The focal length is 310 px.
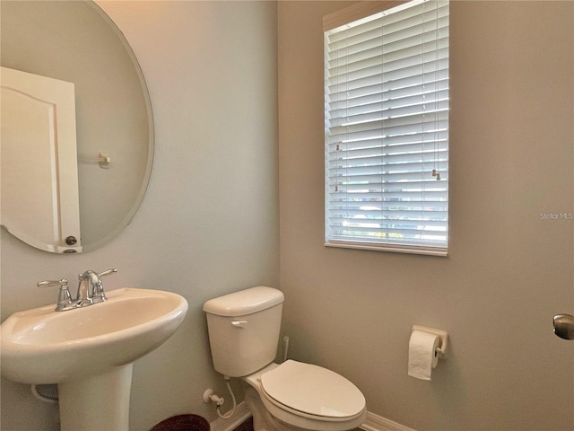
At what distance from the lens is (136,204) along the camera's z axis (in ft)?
4.18

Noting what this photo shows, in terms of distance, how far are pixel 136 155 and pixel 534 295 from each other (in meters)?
1.68

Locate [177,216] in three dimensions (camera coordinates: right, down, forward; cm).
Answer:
(-50, 1, 142)

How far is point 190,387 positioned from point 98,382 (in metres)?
0.59

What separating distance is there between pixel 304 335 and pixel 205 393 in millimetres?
640

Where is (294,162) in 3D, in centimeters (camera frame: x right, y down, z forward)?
(5, -32, 190)

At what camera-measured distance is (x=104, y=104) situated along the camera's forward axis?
120 centimetres

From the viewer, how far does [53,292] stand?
1067mm

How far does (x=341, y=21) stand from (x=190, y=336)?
177 cm

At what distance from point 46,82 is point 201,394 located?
1462mm

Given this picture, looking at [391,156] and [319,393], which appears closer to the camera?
[319,393]

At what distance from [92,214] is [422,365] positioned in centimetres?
148

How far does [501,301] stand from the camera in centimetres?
129

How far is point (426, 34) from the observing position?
1440 mm

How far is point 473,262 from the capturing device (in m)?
1.34

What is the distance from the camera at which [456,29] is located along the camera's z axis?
134cm

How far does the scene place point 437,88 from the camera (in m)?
1.42

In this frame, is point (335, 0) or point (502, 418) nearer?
point (502, 418)

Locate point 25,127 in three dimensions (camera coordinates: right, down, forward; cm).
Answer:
(-84, -28, 100)

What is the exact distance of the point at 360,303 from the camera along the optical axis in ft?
5.49

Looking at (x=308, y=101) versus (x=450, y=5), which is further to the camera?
(x=308, y=101)
